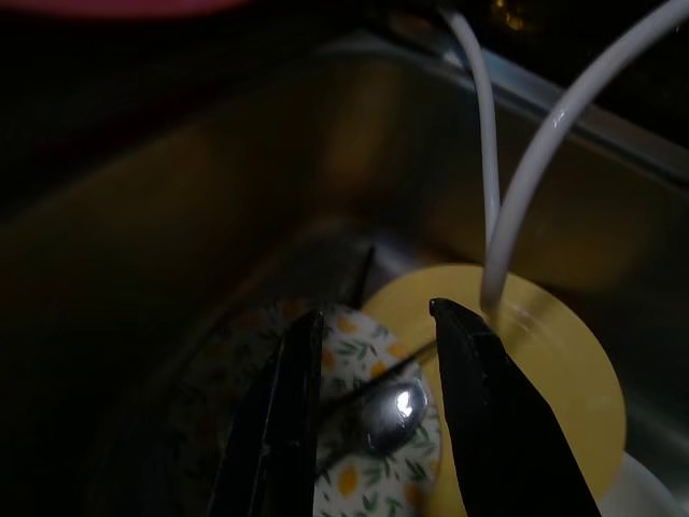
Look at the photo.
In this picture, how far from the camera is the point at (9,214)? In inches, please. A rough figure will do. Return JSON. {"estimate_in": 6}
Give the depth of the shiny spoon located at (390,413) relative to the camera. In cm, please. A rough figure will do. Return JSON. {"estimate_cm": 29}
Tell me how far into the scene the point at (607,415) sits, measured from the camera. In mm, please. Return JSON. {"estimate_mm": 292}
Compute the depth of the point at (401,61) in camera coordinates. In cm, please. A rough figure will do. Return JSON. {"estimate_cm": 30}
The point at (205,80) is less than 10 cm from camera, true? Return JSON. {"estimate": false}
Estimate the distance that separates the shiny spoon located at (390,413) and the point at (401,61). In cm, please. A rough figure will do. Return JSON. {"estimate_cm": 24}
